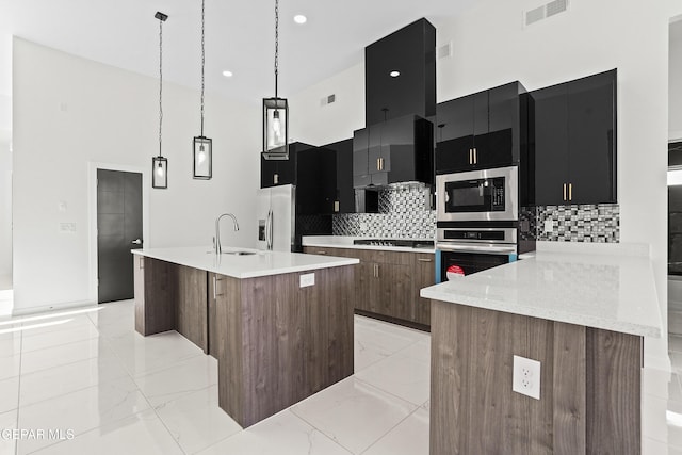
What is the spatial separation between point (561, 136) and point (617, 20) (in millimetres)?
1102

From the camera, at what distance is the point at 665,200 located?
2609mm

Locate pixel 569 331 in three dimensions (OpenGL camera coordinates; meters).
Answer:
(0.67, -0.31, -0.97)

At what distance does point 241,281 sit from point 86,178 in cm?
430

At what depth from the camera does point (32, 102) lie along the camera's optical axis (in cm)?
432

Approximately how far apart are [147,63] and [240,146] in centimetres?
203

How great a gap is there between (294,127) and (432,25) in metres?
3.11

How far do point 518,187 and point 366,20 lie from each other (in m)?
2.67

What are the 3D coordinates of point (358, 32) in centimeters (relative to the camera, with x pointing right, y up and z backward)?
(22, 247, -418)

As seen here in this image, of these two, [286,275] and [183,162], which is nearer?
[286,275]

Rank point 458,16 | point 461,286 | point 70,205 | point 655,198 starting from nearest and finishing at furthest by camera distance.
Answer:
1. point 461,286
2. point 655,198
3. point 458,16
4. point 70,205

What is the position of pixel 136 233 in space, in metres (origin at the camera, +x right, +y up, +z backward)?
(-3.21, -0.10, -5.18)

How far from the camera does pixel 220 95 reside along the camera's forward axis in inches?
241

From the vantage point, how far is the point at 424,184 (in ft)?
12.9

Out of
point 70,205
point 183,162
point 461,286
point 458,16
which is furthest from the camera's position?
point 183,162

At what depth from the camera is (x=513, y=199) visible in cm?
290

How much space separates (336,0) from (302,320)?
3393 mm

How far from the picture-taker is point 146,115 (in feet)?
17.4

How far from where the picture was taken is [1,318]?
4.13 metres

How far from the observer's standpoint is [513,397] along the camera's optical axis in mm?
1066

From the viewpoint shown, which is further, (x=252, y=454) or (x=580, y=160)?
(x=580, y=160)

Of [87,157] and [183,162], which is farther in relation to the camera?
[183,162]

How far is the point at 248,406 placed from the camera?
1939 mm
